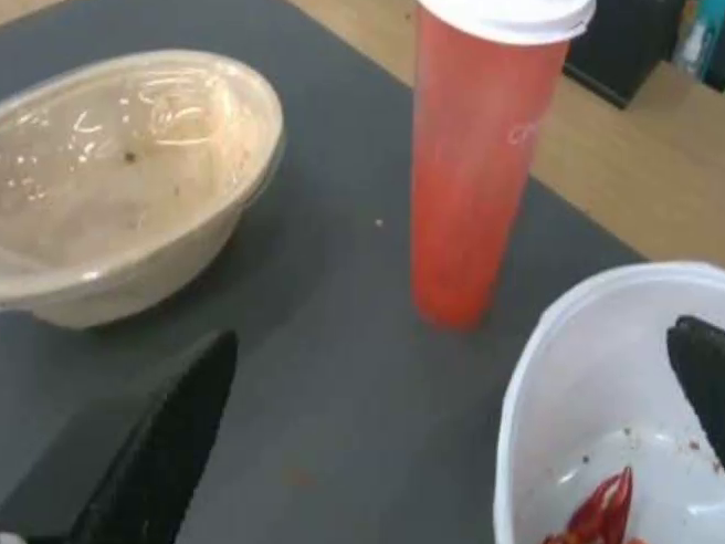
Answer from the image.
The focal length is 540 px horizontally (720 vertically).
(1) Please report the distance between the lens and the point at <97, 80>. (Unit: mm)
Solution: 379 millimetres
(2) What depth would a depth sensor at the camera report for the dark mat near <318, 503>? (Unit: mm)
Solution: 294 millimetres
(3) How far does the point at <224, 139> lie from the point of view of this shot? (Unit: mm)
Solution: 388 millimetres
